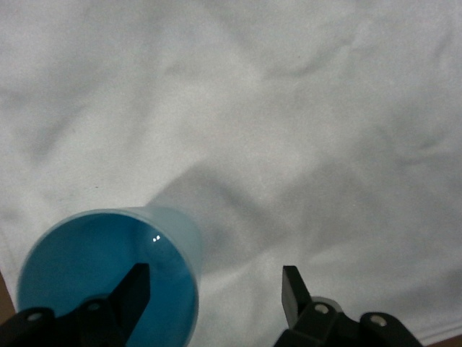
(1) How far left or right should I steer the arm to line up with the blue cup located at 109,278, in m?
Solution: left by 0.066
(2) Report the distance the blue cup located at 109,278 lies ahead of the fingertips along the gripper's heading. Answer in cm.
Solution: 0.7
